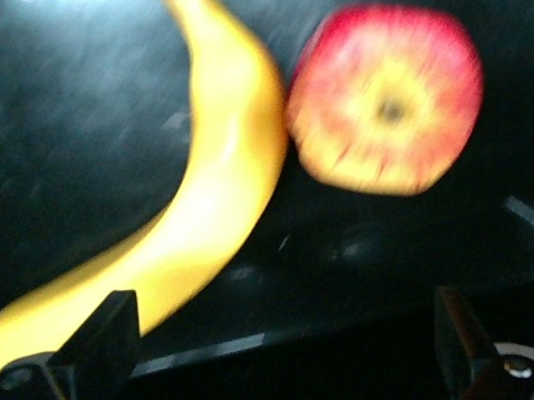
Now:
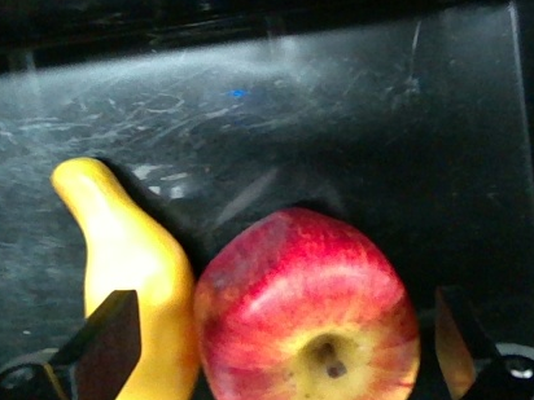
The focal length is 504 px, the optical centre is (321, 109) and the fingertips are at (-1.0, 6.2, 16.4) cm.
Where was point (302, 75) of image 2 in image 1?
out of view
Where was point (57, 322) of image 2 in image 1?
[151, 120]
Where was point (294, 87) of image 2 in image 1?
out of view
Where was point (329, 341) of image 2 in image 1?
[397, 107]
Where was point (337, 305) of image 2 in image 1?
[411, 58]
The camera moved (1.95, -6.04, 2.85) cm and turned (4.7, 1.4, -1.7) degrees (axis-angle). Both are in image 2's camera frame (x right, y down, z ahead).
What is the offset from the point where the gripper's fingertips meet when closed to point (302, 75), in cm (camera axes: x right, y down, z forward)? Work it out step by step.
Match in image 1: out of view, so can't triangulate
Estimated depth ~ 19.8 cm
Right of the camera = (x - centre x) * depth / focal length = (302 - 321) * 19.8 / 504 = -0.7 cm
Down from the camera = (y - centre y) * depth / focal length = (75 - 109) * 19.8 / 504 = -1.3 cm
From the fingertips = (right, down, depth) - fingertips = (-0.7, -1.3, 19.8) - (-1.0, 6.2, 16.4) = (0.3, -7.5, 3.4) cm
Between the fingers? no
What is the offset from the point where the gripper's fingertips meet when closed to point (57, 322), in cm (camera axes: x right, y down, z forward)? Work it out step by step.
Match in image 1: (151, 120)
Lens distortion: small
With the camera's turn undone = (151, 120) rotated by (-4.7, -1.4, 1.7) degrees = (135, 156)
Shift in y = 156 - 322 = -166 px
Pixels from centre = 156 - 109 = 47 px
Depth = (focal length * move down - pixels from centre * move ahead) / shift = (504 * (-6.04) - 47 * 2.85) / (-166) = (-3044.16 - 133.95) / (-166) = -3178.11 / (-166) = 19.1 cm
Right of the camera ~ -10.1 cm
Down from the camera ~ 8.2 cm
From the fingertips = (right, down, depth) - fingertips = (-10.1, 8.2, 19.1) - (-1.0, 6.2, 16.4) = (-9.1, 2.0, 2.7) cm
Between the fingers? no
